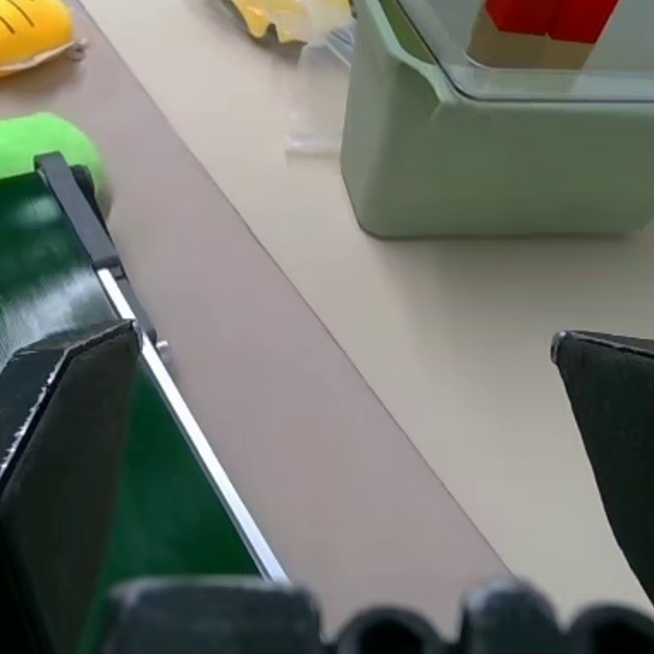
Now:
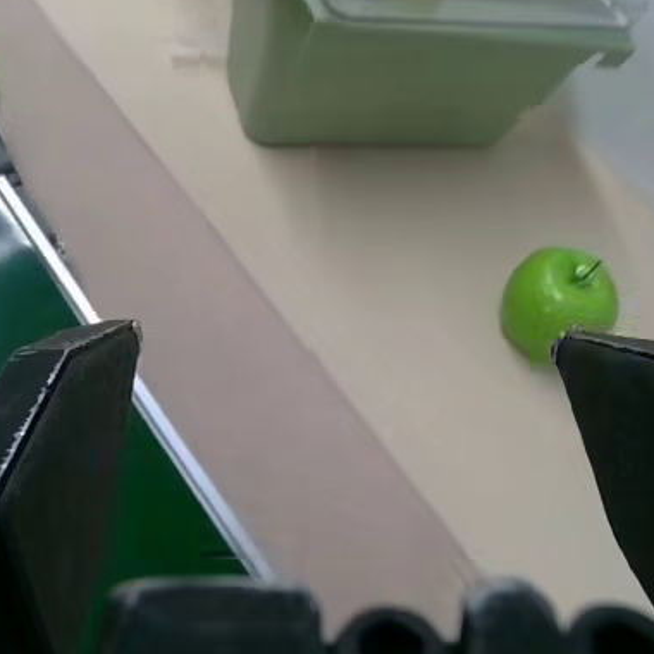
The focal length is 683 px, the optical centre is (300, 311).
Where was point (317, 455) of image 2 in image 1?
[443, 593]
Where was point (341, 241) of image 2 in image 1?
[466, 341]
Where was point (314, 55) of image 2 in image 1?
[437, 141]
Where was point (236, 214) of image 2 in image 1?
[350, 310]
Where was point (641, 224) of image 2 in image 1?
out of view
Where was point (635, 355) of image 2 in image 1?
on the gripper
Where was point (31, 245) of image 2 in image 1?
hidden
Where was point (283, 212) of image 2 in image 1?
[401, 309]
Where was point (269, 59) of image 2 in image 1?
[388, 147]
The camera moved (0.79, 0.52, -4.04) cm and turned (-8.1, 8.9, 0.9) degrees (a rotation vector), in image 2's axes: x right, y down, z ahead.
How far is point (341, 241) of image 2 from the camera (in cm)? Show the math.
Match in image 1: (466, 341)
Lens distortion: small
Corrected for the turn = (466, 341) rotated by (8.1, -8.9, -0.9) degrees = (357, 243)
Shift in x = 357 - 341 = 16 px
Pixels from centre = 357 - 300 = 57 px
Depth = (focal length * move right - pixels from centre * move ahead) / shift = (683 * 0.79 - 57 * (-4.04)) / 16 = (539.57 - (-230.28)) / 16 = 769.85 / 16 = 48.1 cm
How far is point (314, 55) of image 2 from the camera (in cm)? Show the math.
Match in image 1: (437, 141)
Lens distortion: small
Corrected for the turn = (437, 141) rotated by (8.1, -8.9, -0.9) degrees = (329, 37)
Shift in y = 37 - 55 = -18 px
Pixels from centre = 37 - 311 = -274 px
Depth = (focal length * move down - pixels from centre * move ahead) / shift = (683 * 0.52 - (-274) * (-4.04)) / (-18) = (355.16 - 1106.96) / (-18) = -751.8 / (-18) = 41.8 cm
